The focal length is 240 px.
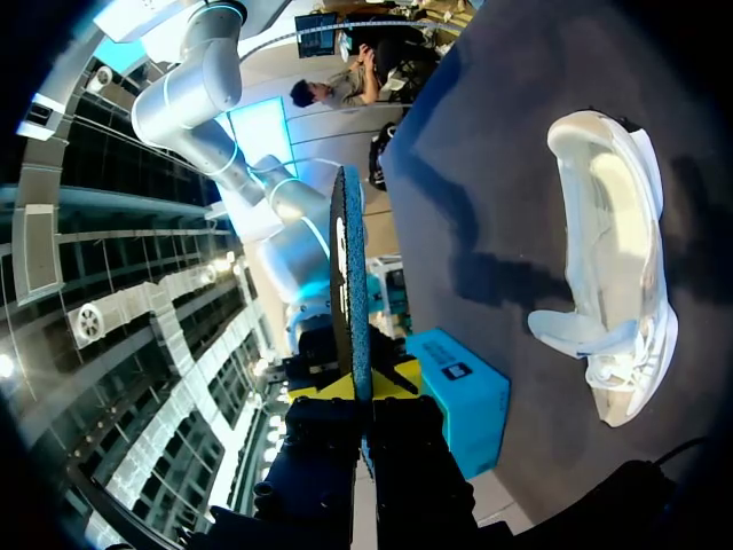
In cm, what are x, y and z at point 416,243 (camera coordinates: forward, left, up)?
(77.5, -16.9, 12.1)

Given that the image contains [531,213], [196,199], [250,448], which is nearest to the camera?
[531,213]

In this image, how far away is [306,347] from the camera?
0.745 ft

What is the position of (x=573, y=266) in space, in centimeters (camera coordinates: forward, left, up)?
(12.9, -15.3, 1.0)

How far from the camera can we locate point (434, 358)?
55.3cm

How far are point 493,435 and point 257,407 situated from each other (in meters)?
6.952

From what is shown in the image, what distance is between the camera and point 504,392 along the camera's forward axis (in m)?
0.380

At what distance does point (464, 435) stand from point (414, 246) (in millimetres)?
604

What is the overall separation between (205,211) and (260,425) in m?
5.650

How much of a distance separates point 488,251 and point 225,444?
5879 millimetres

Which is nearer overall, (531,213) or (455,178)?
(531,213)

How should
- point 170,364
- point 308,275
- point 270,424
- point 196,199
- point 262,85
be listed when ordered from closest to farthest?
point 308,275 < point 262,85 < point 170,364 < point 196,199 < point 270,424

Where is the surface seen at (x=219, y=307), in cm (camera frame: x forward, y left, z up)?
(556.0, 384.1, -71.5)

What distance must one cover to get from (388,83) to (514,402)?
1892mm

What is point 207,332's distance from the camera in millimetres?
4906

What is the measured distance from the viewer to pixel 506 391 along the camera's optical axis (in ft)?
1.250

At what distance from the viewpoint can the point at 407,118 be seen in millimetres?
564

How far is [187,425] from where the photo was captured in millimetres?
3052

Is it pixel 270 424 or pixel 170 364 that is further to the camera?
pixel 270 424

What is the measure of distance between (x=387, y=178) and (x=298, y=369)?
0.872 m

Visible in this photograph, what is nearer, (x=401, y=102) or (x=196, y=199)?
(x=401, y=102)

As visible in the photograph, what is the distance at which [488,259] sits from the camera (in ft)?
1.330

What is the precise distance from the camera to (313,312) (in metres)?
0.306
